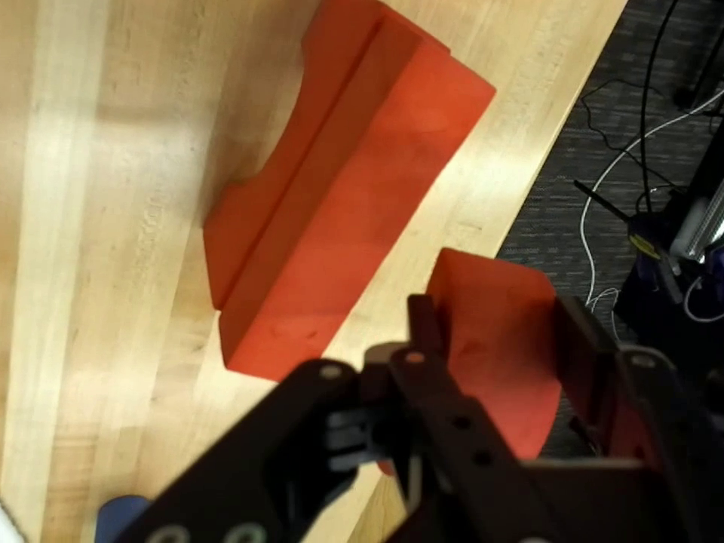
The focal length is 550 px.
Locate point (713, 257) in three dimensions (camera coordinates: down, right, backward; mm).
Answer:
(-15, 379, -573)

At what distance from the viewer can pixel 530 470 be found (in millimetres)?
91

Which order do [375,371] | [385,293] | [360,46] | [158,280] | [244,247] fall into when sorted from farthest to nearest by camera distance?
[385,293]
[158,280]
[244,247]
[360,46]
[375,371]

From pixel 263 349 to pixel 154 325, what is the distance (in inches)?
5.57

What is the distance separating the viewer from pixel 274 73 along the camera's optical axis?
28.2cm

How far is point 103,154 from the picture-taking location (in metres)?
0.280

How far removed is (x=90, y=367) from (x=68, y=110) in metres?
0.156

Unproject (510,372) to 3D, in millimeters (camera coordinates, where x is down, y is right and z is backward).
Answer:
(28, 42, -153)

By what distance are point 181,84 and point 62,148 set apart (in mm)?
64

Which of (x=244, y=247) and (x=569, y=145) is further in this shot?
(x=569, y=145)

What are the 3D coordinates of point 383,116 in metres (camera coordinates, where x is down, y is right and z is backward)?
(-0.052, 0.007, -0.187)

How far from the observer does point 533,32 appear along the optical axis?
0.307 metres

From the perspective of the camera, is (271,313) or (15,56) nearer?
(271,313)

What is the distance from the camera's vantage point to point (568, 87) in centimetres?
33.3

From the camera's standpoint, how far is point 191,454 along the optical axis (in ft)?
1.337

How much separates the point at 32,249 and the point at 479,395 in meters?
0.250

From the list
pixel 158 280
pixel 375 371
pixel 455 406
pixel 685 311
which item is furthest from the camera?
pixel 685 311

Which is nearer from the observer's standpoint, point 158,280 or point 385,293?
point 158,280

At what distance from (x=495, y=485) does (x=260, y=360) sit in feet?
0.534

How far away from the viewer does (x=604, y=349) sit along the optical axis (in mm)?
128

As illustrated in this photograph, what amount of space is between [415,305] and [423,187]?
2.52 inches

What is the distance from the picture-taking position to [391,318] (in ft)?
1.287

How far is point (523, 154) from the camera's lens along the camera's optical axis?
1.151 ft
